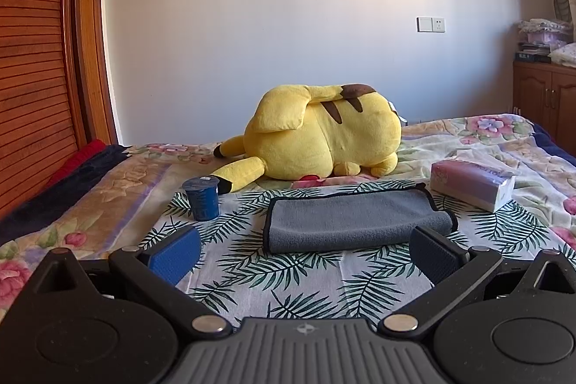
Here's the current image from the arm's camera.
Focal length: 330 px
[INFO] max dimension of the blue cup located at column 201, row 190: 8 cm
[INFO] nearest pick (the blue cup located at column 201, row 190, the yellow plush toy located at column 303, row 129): the blue cup
